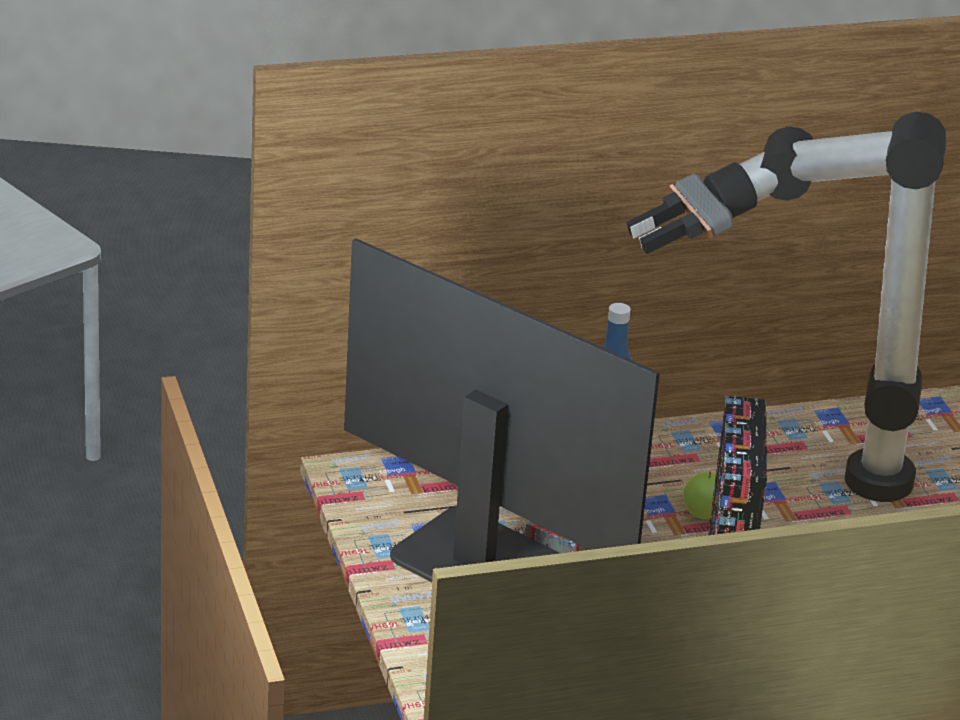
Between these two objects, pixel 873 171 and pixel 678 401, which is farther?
pixel 678 401

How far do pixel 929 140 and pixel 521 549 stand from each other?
0.803 m

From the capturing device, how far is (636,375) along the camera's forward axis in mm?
3610

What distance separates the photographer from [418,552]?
3.934m

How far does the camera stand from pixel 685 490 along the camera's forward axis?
13.273 feet

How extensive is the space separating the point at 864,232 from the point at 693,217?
2.158 feet

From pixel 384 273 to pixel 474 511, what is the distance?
13.79 inches

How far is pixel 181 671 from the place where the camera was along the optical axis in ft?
13.433

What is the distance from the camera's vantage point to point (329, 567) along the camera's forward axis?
4.652 metres

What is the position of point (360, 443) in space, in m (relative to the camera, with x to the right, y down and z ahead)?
(-0.193, 0.135, 4.536)

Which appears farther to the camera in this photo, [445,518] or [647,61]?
[647,61]

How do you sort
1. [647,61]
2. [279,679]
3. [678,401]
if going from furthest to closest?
[678,401], [647,61], [279,679]

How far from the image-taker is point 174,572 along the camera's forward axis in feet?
13.342

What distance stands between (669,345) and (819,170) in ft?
2.240

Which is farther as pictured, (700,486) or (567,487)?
(700,486)

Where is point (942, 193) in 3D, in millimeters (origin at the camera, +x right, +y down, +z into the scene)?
(758, -273, 4599)

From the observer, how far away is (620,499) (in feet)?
12.190

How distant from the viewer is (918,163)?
384.1cm

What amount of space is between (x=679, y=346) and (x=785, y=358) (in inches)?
7.81

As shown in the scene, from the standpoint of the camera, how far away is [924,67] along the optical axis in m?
4.457

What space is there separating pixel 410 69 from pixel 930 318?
107.8 cm

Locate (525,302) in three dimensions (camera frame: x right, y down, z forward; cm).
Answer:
(7.3, -9.2, 448.1)

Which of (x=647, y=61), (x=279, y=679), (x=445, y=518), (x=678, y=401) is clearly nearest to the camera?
(x=279, y=679)
